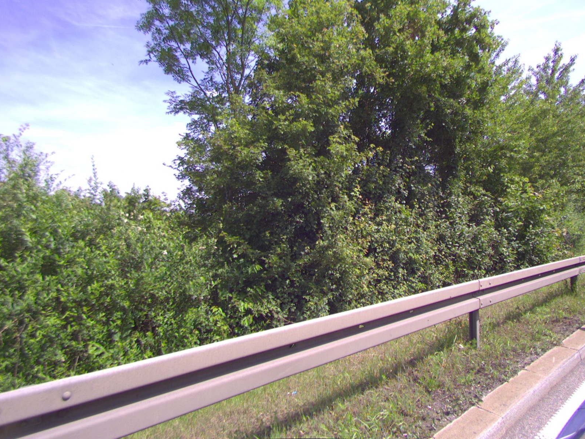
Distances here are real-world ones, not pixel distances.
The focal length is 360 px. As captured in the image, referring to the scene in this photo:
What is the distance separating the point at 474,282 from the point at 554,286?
1.67 m

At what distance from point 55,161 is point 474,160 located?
10034 millimetres

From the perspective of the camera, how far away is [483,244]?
27.2 feet

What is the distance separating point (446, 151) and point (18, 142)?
837cm

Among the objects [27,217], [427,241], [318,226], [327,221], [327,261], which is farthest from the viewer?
[427,241]

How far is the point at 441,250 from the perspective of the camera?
8.17 meters

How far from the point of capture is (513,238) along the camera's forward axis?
386 inches

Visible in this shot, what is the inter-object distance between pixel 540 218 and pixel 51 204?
1098cm

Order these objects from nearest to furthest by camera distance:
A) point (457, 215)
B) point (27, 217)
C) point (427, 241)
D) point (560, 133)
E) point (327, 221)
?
point (27, 217), point (327, 221), point (427, 241), point (457, 215), point (560, 133)

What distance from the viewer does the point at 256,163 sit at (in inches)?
232

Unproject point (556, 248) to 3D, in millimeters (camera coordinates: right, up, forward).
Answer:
(8068, -863, 10741)

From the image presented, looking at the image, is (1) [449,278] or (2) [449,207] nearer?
(1) [449,278]

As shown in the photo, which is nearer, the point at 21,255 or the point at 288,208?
the point at 21,255

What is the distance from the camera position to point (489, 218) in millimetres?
9767

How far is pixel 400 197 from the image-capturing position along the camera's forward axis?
7.44m

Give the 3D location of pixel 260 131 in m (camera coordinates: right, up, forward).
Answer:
(-0.55, 1.46, 6.27)

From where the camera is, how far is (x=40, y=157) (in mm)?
4324

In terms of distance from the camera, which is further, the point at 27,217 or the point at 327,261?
the point at 327,261

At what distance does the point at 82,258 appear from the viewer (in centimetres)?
375

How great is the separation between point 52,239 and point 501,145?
38.8 feet

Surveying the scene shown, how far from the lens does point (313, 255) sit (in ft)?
17.3

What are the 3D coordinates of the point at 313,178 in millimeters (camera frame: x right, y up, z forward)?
(315, 573, 5275)

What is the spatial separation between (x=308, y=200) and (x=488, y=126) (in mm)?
8204
